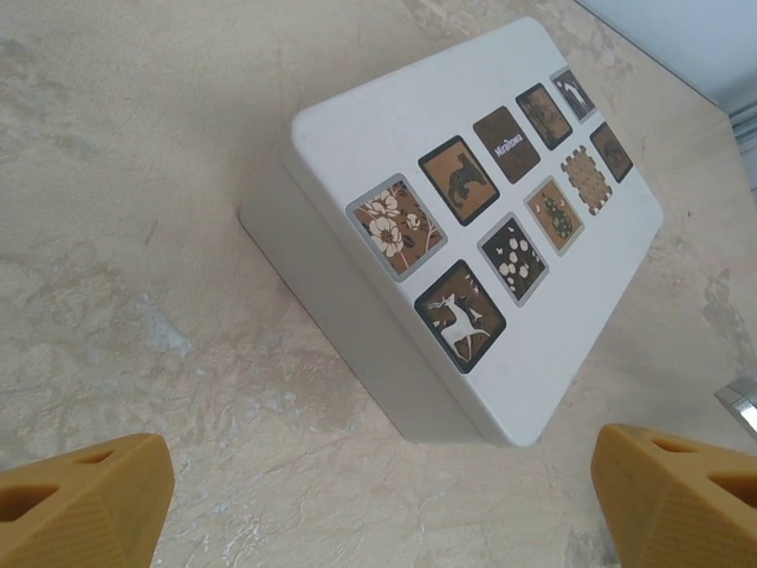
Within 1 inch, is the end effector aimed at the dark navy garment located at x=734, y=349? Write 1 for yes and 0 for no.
Can't see any dark navy garment.
